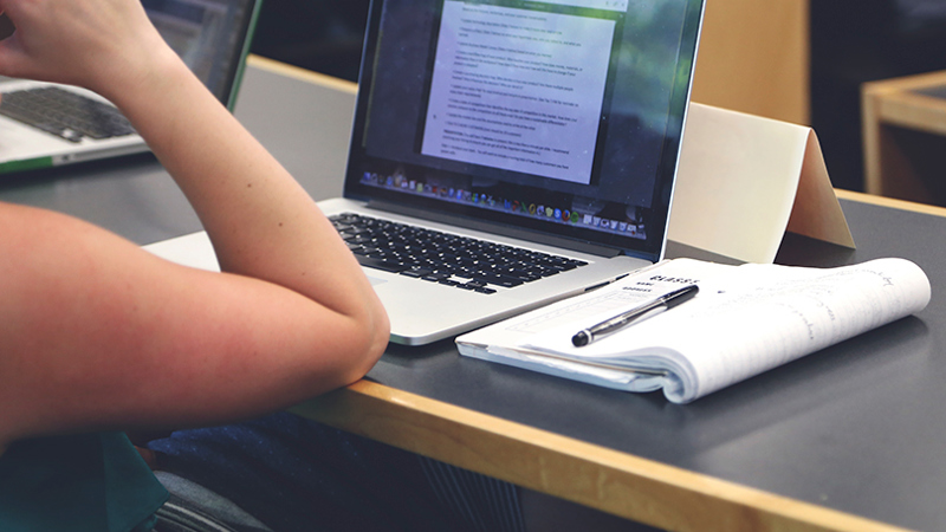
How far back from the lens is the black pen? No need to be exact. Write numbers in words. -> one hundred eleven centimetres
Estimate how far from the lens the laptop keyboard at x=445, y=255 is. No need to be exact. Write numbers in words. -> one hundred thirty-one centimetres
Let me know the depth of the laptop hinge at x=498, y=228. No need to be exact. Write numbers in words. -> one hundred forty-one centimetres
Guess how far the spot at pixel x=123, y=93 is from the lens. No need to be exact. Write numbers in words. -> one hundred five centimetres
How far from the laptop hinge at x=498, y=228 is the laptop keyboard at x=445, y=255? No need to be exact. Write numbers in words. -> eleven centimetres
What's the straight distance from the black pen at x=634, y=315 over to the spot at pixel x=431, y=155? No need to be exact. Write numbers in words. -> forty centimetres
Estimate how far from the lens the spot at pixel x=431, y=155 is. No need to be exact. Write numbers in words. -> one hundred forty-four centimetres
